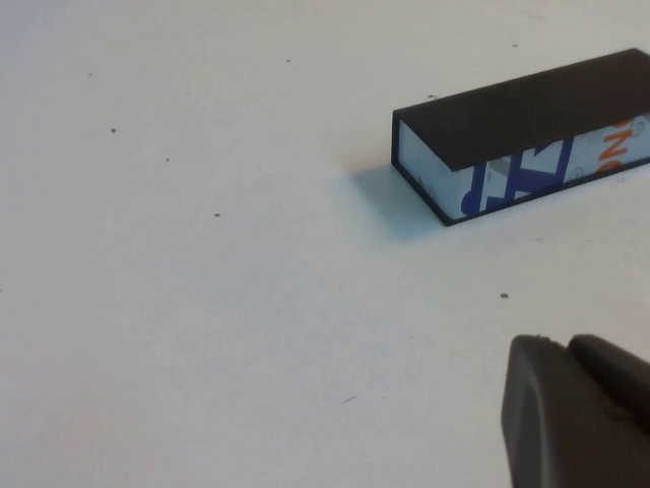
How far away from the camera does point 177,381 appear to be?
0.884 feet

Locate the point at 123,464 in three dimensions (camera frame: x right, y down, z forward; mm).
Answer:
(-78, 84, 246)

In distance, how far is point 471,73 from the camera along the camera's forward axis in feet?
1.412

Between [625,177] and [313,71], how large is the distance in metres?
0.223

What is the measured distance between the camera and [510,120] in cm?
32.9

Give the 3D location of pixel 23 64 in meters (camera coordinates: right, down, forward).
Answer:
(-0.237, -0.150, 0.493)

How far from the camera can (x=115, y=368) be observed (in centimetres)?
27.7

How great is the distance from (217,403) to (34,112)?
0.280 meters

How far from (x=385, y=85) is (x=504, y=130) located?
12.7 cm

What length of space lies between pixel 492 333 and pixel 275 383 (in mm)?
96

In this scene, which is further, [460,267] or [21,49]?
[21,49]

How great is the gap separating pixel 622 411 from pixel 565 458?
1.8 centimetres

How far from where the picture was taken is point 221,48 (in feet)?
1.582

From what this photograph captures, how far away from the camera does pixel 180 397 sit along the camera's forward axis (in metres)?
0.264

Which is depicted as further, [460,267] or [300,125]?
[300,125]

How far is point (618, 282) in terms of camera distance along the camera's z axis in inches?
10.97

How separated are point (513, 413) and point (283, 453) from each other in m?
0.147

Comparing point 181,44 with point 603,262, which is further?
point 181,44

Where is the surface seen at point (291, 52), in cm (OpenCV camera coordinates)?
(-2.2, -15.3, 47.0)

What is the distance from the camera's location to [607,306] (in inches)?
10.63

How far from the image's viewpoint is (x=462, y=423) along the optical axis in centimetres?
23.9
